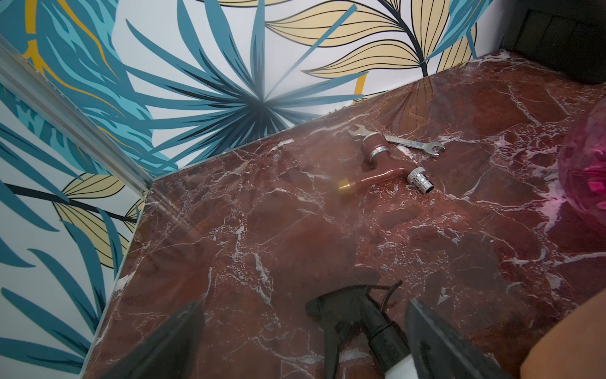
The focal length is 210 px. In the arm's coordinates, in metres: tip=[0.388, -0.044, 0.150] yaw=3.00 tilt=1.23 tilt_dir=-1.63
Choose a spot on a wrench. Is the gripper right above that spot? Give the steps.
Wrench: pixel (397, 140)
Going straight down, the gripper lands at: (334, 353)
Error right in the picture ≈ 0.127 m
Error up in the picture ≈ 0.253 m
Picture right, in the arm's axes = (cos(yaw), sin(yaw)) = (cos(3.00), sin(3.00)) = (-0.990, 0.141)
Picture up, in the arm's axes = (-sin(yaw), cos(yaw)) = (-0.141, -0.990)
Move = error right × picture right + error up × picture up = 0.127 × (-0.990, 0.141) + 0.253 × (-0.141, -0.990) = (-0.161, -0.233) m
New position = tip + move = (0.388, -0.044) + (-0.161, -0.233) = (0.227, -0.277) m
Distance to move = √((-0.161)² + (-0.233)²) = 0.283 m
Lined up (within 0.02 m)? 0.283 ≥ 0.02, so no
